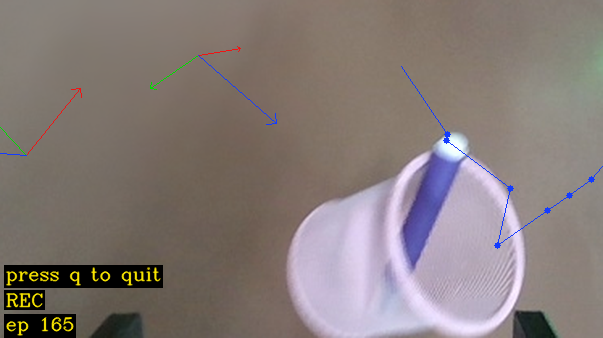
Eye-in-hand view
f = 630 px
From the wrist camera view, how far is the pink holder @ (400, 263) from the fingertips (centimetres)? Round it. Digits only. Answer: 13
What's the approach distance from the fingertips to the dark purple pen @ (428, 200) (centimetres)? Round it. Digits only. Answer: 14
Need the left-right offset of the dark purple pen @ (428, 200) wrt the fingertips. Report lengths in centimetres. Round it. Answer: right by 4
